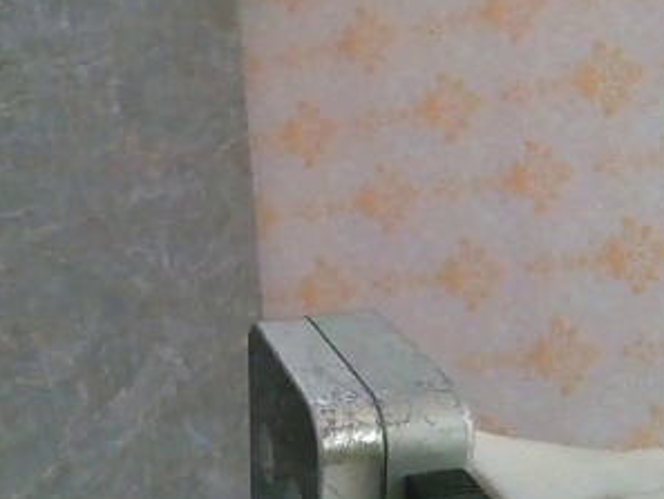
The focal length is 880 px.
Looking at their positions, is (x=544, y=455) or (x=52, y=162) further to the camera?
(x=52, y=162)

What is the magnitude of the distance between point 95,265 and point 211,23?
0.936ft

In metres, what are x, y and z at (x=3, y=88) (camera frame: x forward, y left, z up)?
(0.412, 0.159, 0.078)

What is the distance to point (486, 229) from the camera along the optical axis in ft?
2.368

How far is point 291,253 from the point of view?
30.06 inches

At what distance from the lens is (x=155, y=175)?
0.555 m

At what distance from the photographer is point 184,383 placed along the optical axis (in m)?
0.557

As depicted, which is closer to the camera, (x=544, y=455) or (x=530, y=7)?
(x=544, y=455)

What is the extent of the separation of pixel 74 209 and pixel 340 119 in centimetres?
34.7

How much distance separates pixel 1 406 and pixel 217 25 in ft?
1.333

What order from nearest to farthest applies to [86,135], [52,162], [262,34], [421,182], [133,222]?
[52,162], [86,135], [133,222], [421,182], [262,34]

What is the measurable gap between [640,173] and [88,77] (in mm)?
425

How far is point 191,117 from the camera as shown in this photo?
623mm

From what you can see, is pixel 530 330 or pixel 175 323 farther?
pixel 530 330

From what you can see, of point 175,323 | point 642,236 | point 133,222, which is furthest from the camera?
point 642,236

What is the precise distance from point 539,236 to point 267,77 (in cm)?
27.3

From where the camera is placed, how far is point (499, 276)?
0.716m

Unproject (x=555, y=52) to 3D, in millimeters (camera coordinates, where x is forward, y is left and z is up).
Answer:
(718, -176, 156)

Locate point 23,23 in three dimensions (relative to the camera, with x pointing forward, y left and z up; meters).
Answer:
(0.436, 0.158, 0.116)

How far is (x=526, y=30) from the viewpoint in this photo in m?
0.727

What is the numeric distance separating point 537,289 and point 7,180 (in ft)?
1.442

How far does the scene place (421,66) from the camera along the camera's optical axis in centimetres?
74.8

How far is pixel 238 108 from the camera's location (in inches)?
28.22
